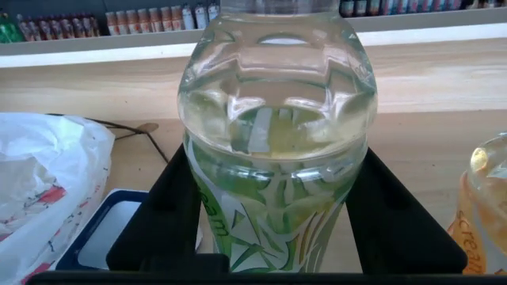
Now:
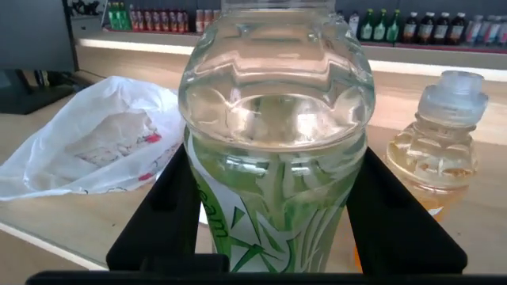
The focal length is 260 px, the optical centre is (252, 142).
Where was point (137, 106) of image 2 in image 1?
[17, 151]
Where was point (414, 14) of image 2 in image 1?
out of view
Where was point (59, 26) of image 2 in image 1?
out of view
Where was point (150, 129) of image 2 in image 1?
[46, 181]
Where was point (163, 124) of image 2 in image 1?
[66, 171]
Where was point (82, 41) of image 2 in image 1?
out of view
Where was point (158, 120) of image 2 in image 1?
[56, 166]
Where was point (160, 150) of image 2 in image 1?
[55, 221]
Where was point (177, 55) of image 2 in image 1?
[73, 67]
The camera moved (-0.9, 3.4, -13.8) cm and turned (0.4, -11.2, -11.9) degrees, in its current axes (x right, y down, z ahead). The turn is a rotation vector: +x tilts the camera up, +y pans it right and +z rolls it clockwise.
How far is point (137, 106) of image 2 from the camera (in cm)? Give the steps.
In image 1: (17, 151)
Lens distortion: small
Without the rotation = (17, 151) rotated by (-0.4, 11.2, 11.9) degrees = (99, 114)
Shift in x = 99 - 137 = -38 px
Pixels from centre = 99 - 252 = -153 px
Depth = (focal length * move right - pixels from centre * move ahead) / shift = (260 * (-0.9) - (-153) * (-13.8)) / (-38) = (-234 - 2111.4) / (-38) = -2345.4 / (-38) = 61.7 cm
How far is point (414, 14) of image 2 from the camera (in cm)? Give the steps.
In image 1: out of view, so can't triangulate
Depth by eye ≈ 155.5 cm
